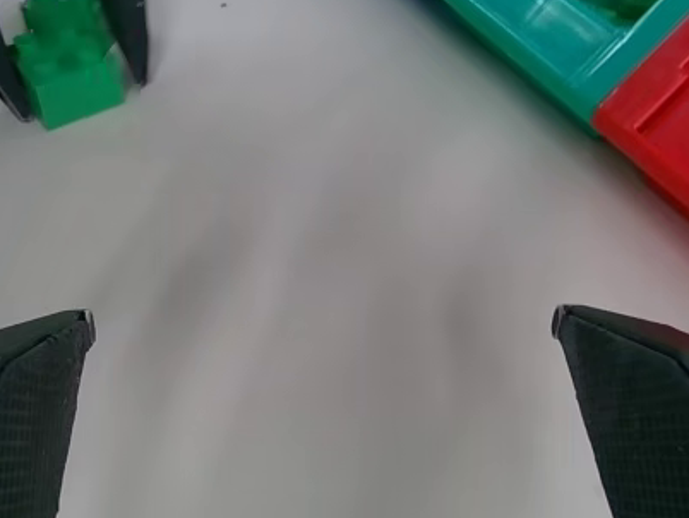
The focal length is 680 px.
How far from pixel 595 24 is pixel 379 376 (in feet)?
0.455

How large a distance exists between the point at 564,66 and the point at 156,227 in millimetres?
144

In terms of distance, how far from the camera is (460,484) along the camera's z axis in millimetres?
159

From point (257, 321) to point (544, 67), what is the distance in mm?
133

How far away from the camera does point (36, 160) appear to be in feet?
0.727

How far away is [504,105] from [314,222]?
9.6 centimetres

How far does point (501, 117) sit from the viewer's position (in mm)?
255

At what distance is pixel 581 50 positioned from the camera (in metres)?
0.229

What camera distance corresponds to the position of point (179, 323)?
183 mm

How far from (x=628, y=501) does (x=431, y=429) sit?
0.278ft

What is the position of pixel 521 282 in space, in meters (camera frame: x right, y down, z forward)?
(0.052, 0.007, 0.203)

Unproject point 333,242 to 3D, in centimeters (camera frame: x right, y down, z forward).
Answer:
(-0.4, -0.5, 20.8)

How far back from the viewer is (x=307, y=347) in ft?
0.596

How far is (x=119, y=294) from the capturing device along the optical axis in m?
0.188

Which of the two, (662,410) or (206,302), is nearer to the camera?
(662,410)

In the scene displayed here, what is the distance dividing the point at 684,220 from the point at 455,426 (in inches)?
4.42

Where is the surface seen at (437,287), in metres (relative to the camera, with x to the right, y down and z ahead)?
(0.027, 0.008, 0.200)

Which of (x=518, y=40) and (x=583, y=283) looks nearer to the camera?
(x=583, y=283)

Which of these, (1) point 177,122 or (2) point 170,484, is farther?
(1) point 177,122

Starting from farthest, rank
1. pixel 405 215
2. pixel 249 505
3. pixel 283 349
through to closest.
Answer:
pixel 405 215 > pixel 283 349 > pixel 249 505

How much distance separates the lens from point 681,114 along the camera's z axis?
0.207 metres

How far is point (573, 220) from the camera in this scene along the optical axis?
0.726 ft

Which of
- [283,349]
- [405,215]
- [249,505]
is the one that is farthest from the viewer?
[405,215]
